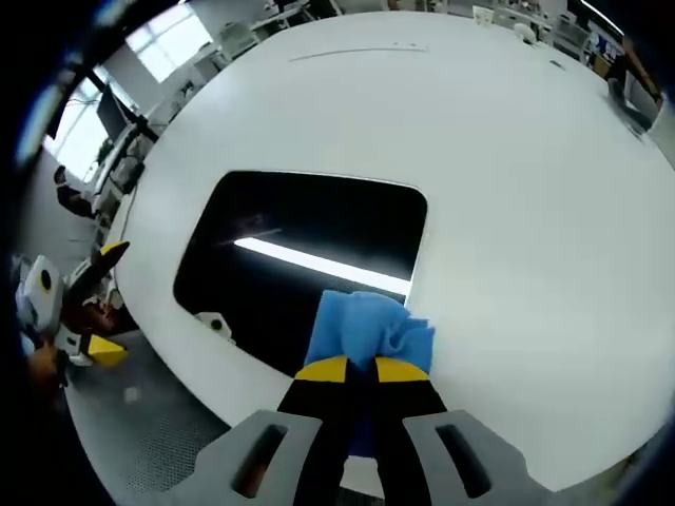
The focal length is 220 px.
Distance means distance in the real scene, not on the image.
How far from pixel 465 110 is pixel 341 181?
0.566 feet

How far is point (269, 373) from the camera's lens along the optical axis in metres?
0.144

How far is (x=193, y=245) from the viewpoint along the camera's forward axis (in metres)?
0.199

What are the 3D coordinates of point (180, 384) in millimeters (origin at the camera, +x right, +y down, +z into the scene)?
(-182, 138, 157)

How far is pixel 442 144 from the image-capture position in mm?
175

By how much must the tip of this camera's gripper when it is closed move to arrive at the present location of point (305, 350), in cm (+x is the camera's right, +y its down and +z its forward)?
(-4.2, 0.8, 1.2)

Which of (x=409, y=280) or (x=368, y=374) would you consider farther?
(x=409, y=280)

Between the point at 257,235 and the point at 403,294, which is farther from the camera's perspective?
the point at 257,235

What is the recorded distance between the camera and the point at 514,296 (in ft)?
0.408

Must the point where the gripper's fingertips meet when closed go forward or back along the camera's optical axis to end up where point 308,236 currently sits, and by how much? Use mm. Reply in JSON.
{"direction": "forward", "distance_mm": 38}

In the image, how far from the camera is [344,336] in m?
0.111

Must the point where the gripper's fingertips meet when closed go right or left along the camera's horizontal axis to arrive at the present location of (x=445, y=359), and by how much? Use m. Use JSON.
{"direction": "right", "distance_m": 0.051}

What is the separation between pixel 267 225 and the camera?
18.0 centimetres

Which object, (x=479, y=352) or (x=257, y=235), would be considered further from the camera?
(x=257, y=235)

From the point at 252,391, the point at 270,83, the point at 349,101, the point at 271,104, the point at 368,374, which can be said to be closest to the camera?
the point at 368,374

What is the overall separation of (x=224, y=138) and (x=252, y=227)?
20.5cm

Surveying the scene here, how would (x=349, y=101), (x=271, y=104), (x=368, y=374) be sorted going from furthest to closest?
1. (x=271, y=104)
2. (x=349, y=101)
3. (x=368, y=374)

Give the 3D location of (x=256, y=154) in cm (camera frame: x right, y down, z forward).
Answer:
(-10.9, -12.1, 22.5)

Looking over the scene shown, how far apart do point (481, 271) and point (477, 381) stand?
77mm

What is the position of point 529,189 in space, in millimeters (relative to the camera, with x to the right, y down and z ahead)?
(161, -60, 143)

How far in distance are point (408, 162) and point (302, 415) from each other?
18.9 centimetres

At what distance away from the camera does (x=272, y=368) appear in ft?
0.467

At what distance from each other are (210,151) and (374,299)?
1.079ft

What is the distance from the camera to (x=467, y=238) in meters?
0.145

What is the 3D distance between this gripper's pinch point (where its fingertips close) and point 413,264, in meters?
0.061

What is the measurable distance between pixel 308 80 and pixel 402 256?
1.070 feet

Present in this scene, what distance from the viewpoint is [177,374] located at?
162mm
